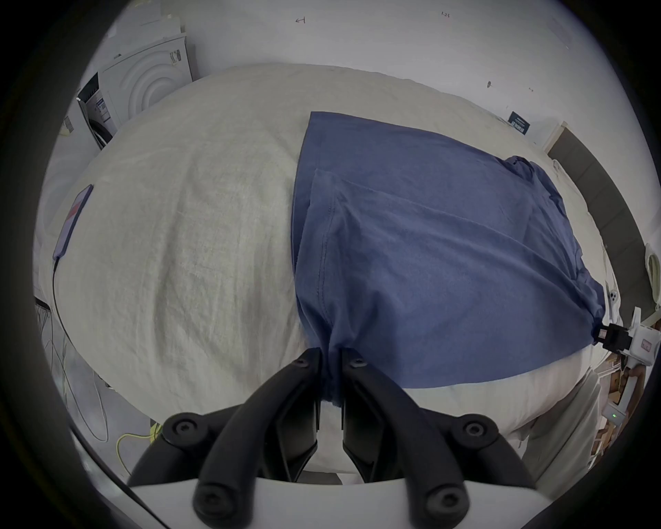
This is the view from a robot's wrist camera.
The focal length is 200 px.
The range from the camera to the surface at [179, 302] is 11.7 cm.
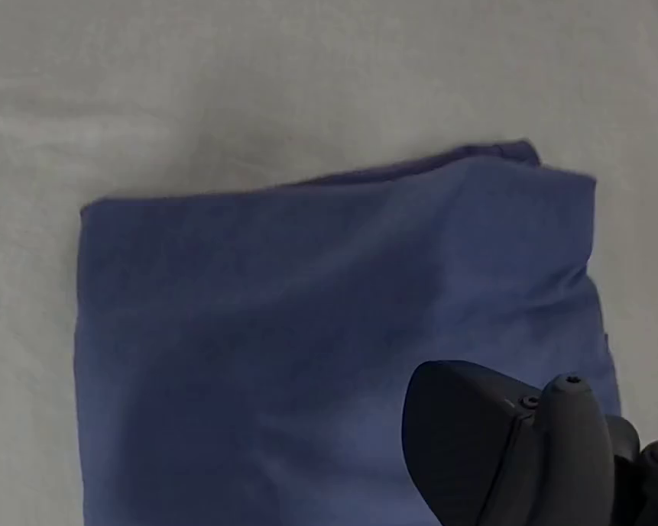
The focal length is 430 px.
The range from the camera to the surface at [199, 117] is 22.8 cm.
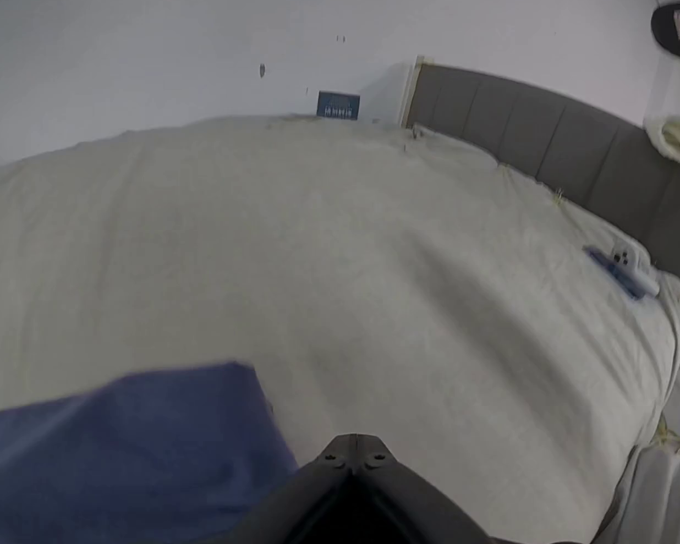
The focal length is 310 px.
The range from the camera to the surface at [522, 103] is 71.4 cm.
